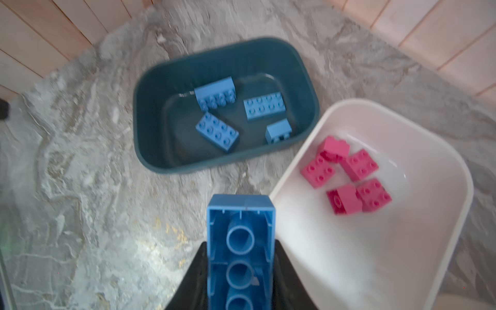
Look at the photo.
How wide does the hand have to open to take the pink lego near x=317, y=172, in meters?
Approximately 0.04 m
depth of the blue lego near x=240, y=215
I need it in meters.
Approximately 0.08 m
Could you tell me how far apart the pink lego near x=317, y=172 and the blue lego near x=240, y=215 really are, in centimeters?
Approximately 19 cm
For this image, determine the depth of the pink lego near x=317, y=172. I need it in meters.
Approximately 0.24 m
